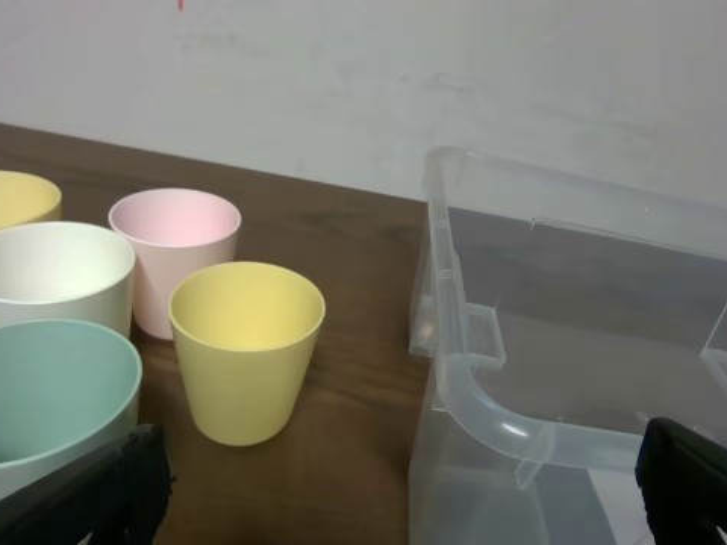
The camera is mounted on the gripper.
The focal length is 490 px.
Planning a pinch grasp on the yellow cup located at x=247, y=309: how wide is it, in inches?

2.7 inches

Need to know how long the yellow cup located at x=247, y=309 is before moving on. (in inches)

3.9 inches

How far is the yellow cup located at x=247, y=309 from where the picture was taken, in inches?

11.5 inches

